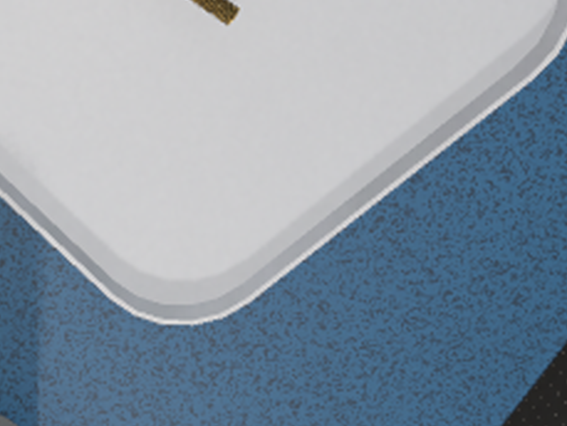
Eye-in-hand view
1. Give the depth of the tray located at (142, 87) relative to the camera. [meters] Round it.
~0.33 m
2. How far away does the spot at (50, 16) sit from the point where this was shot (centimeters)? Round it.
~32 cm
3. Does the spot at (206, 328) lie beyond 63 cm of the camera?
No
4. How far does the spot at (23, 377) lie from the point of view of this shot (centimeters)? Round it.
~37 cm
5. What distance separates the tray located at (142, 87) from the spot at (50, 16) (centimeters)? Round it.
~4 cm
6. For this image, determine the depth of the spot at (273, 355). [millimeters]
~389 mm
